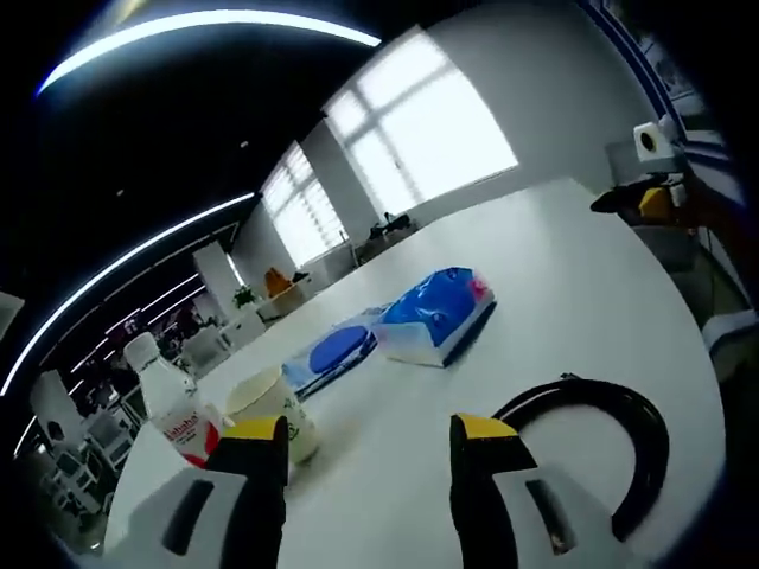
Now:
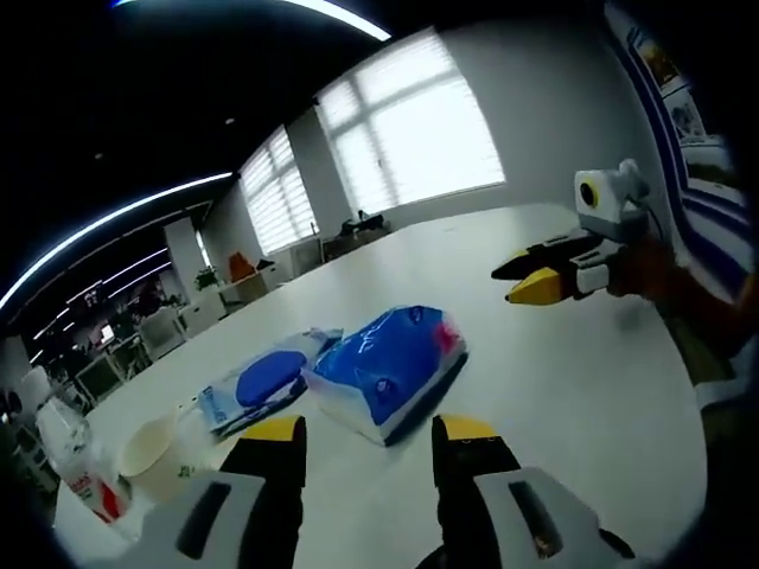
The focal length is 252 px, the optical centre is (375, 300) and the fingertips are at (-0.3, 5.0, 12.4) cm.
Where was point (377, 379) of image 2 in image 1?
[433, 313]
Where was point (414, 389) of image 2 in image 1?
[460, 321]
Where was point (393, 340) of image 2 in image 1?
[439, 289]
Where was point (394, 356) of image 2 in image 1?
[442, 299]
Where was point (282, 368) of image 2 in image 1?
[348, 338]
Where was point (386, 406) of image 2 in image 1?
[442, 330]
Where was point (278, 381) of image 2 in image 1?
[347, 348]
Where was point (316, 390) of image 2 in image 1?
[385, 340]
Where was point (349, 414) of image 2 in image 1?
[412, 349]
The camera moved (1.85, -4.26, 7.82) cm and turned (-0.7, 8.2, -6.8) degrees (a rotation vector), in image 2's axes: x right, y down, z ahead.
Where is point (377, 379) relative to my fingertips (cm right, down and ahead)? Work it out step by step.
Match in image 1: (433, 313)
Lens distortion: small
With the camera's turn undone = (433, 313) rotated by (0.7, -8.2, 6.8) degrees = (394, 314)
Shift in y = 314 - 379 = -65 px
Pixels from centre = 314 - 300 = 14 px
Depth = (focal length * move down - pixels from centre * move ahead) / shift = (252 * (-4.26) - 14 * 7.82) / (-65) = (-1073.52 - 109.48) / (-65) = -1183 / (-65) = 18.2 cm
Right of the camera: about 0.1 cm
Down from the camera: about 5.9 cm
Offset = (right, down, depth) - fingertips = (0.1, 5.9, 18.2) - (-0.3, 5.0, 12.4) = (0.4, 0.9, 5.8) cm
Would closing now pinch that exact spot? no
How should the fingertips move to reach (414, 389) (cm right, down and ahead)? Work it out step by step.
Match in image 1: (460, 321)
Lens distortion: small
With the camera's turn undone = (460, 321) rotated by (0.7, -8.2, 6.8) degrees = (419, 325)
Shift in y = 325 - 389 = -64 px
Pixels from centre = 325 - 300 = 25 px
Depth = (focal length * move down - pixels from centre * move ahead) / shift = (252 * (-4.26) - 25 * 7.82) / (-64) = (-1073.52 - 195.5) / (-64) = -1269.02 / (-64) = 19.8 cm
Right of the camera: about 3.2 cm
Down from the camera: about 7.4 cm
Offset = (right, down, depth) - fingertips = (3.2, 7.4, 19.8) - (-0.3, 5.0, 12.4) = (3.5, 2.4, 7.4) cm
Would closing now pinch that exact spot? no
